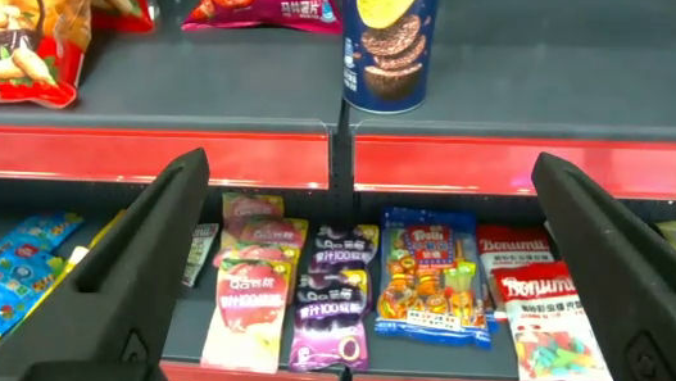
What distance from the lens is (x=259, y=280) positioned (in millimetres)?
643

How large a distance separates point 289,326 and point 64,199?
1.695ft

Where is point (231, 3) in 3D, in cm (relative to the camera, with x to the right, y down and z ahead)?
(-10.6, -18.7, 41.4)

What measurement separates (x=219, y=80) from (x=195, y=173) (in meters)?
0.259

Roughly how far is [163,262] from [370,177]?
0.213 meters

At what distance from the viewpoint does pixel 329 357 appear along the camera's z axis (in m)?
0.581

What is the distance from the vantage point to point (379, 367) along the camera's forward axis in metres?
0.579

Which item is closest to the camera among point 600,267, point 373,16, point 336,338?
point 600,267

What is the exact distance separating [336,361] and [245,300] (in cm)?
16.1

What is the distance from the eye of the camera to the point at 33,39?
331 mm

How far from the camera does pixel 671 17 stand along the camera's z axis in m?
0.432

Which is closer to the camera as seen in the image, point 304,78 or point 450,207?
point 304,78

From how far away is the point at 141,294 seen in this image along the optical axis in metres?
0.084

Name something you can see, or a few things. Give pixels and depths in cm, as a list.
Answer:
- blue can [389,23]: 26.2 cm
- snack packets [316,305]: 63.4 cm

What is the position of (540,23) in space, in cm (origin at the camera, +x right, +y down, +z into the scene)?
(20.9, -17.2, 42.4)

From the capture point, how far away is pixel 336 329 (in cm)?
60.5

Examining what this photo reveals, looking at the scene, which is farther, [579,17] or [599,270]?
[579,17]

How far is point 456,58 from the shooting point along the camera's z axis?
0.370m
